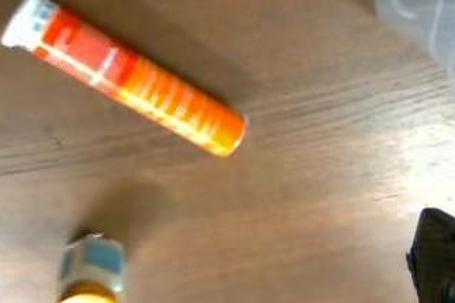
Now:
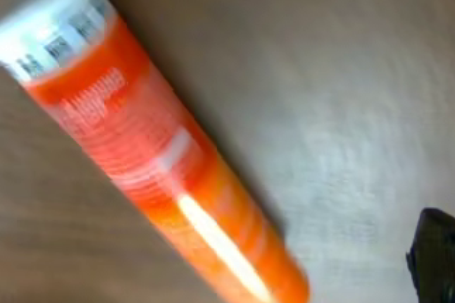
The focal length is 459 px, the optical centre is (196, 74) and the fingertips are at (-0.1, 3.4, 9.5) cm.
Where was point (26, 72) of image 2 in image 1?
[29, 44]
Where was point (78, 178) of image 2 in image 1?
[95, 108]
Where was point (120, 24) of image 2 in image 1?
[59, 8]
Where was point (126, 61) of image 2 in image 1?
[67, 23]
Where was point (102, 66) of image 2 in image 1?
[58, 29]
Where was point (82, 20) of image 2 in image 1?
[40, 12]
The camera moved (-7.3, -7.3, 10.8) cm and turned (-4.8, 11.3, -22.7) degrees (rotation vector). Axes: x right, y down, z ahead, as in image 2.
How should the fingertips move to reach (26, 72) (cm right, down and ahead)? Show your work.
Same point in image 1: (29, 44)
Lens distortion: small
With the camera's turn undone = (29, 44) rotated by (4.8, -11.3, 22.7) degrees = (-48, -87)
Shift in y = -87 - 72 = -159 px
Pixels from centre = -87 - 74 = -161 px
Depth = (focal length * move down - pixels from centre * move ahead) / shift = (459 * (-7.3) - (-161) * 10.8) / (-159) = (-3350.7 - (-1738.8)) / (-159) = -1611.9 / (-159) = 10.1 cm
Right of the camera = (x - centre x) * depth / focal length = (26 - 196) * 10.1 / 459 = -3.7 cm
Down from the camera = (y - centre y) * depth / focal length = (72 - 74) * 10.1 / 459 = 0.0 cm
Offset = (right, down, depth) - fingertips = (-3.7, 0.0, 10.1) - (-0.1, 3.4, 9.5) = (-3.6, -3.4, 0.6) cm
If I closed now, would that point be between the fingertips? no
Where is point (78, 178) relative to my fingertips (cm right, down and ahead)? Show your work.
Same point in image 1: (95, 108)
Lens distortion: small
With the camera's turn undone = (95, 108) rotated by (4.8, -11.3, 22.7) degrees = (-1, 8)
Shift in y = 8 - 178 = -170 px
Pixels from centre = 8 - 74 = -66 px
Depth = (focal length * move down - pixels from centre * move ahead) / shift = (459 * (-7.3) - (-66) * 10.8) / (-170) = (-3350.7 - (-712.8)) / (-170) = -2637.9 / (-170) = 15.5 cm
Right of the camera = (x - centre x) * depth / focal length = (78 - 196) * 15.5 / 459 = -4.0 cm
Down from the camera = (y - centre y) * depth / focal length = (178 - 74) * 15.5 / 459 = 3.5 cm
Offset = (right, down, depth) - fingertips = (-4.0, 3.5, 15.5) - (-0.1, 3.4, 9.5) = (-3.9, 0.1, 6.0) cm
If I closed now, would that point be between the fingertips? no
